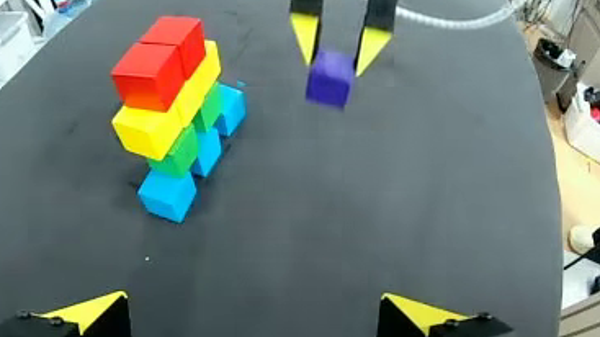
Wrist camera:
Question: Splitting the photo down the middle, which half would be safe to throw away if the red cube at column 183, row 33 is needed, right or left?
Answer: right

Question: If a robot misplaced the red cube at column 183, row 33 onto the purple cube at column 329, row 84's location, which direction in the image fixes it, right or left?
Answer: left

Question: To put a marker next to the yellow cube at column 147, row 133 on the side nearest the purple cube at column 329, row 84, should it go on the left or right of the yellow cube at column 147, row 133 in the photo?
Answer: right

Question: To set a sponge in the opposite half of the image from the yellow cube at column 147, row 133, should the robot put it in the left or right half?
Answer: right

